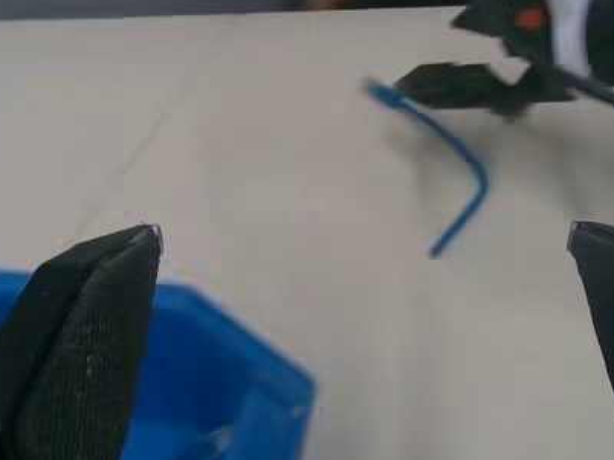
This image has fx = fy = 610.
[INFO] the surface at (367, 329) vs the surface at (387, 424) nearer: surface at (387, 424)
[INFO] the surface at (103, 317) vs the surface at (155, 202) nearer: surface at (103, 317)
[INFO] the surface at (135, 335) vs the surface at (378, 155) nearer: surface at (135, 335)
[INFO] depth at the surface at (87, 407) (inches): 3
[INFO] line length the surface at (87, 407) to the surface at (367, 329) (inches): 9
